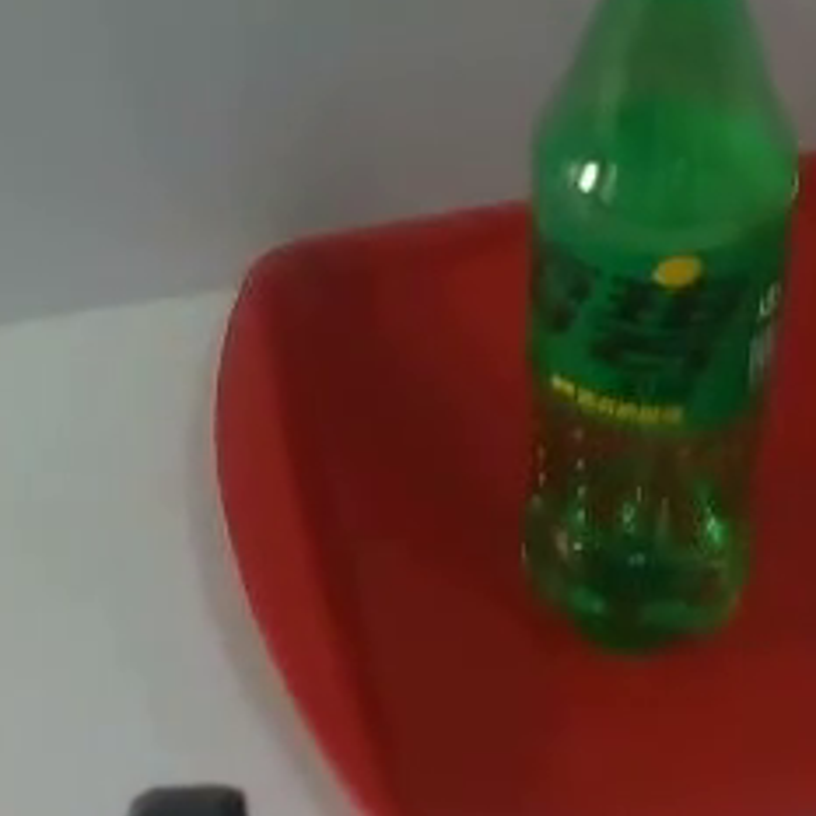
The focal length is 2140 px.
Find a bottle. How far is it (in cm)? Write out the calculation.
Location: (663, 138)
Opposite edges: (535, 238), (787, 244)
Apparent span = √((787 − 535)² + (244 − 238)²) = 252 px
Physical span ≈ 5.9 cm
Depth = focal length × physical span ÷ apparent span = 2140 × 5.9 ÷ 252 = 50.1 cm
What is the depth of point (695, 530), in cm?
57.3
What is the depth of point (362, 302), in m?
0.684
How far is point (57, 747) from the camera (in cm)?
58.9
